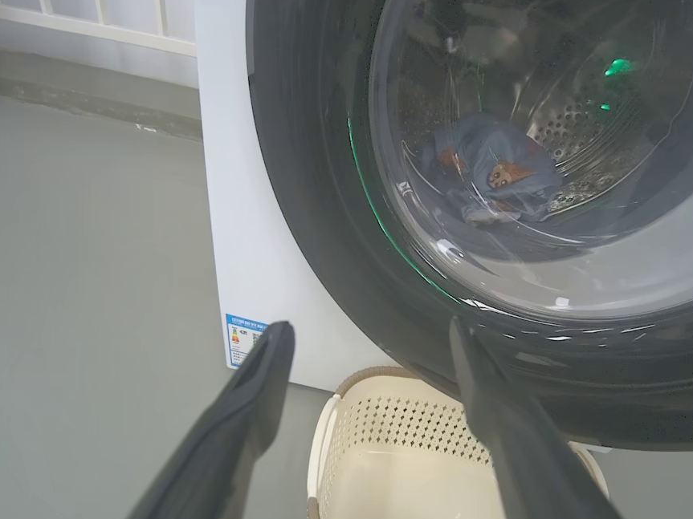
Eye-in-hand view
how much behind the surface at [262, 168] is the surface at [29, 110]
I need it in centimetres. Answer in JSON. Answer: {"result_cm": 70.6}
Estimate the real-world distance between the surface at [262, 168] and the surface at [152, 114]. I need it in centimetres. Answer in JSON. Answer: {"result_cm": 85.0}
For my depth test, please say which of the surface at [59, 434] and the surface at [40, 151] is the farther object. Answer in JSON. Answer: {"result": "surface at [40, 151]"}
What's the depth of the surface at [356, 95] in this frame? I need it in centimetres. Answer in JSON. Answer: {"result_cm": 30.5}
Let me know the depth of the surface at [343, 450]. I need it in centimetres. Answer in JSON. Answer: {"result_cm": 48.3}
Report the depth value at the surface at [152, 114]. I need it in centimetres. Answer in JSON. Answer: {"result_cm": 104.5}
